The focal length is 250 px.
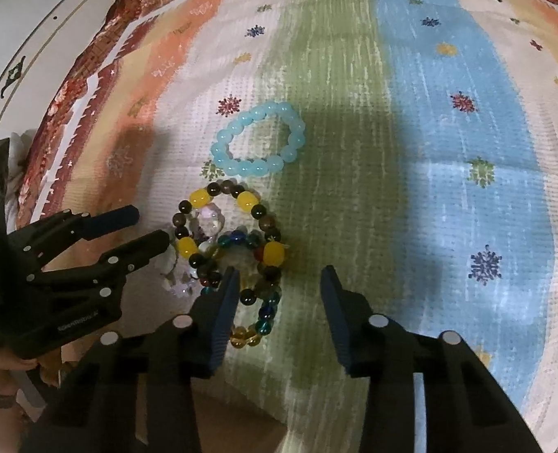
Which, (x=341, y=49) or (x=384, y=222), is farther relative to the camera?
(x=341, y=49)

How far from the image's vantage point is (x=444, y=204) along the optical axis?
0.125 metres

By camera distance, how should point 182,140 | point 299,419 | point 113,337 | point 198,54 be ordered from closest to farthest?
point 113,337 → point 299,419 → point 182,140 → point 198,54

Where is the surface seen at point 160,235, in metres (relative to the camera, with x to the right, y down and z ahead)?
(-0.083, 0.007, 0.163)

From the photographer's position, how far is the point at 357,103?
15.9 centimetres

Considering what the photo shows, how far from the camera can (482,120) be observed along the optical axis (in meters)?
0.123

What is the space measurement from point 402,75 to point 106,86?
44.6 cm

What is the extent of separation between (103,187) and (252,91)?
19.1 cm

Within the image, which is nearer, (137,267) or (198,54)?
(137,267)

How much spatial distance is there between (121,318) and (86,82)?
515mm

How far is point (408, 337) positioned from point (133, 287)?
196 mm

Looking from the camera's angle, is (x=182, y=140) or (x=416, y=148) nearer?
(x=416, y=148)

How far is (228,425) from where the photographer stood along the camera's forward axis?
0.404ft

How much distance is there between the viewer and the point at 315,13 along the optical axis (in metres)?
0.198

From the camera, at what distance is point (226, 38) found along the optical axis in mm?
226

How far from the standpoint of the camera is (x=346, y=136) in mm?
156

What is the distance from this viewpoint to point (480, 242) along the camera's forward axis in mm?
112

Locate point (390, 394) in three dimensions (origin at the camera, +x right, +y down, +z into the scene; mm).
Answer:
(27, 42, 48)

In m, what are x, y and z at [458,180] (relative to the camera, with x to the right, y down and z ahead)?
(0.111, -0.027, 0.124)

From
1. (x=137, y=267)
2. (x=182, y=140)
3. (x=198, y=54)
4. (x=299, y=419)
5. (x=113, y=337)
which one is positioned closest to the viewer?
(x=113, y=337)

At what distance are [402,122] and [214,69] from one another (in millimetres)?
188

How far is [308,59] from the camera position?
0.182 metres

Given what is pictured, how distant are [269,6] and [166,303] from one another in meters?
0.343
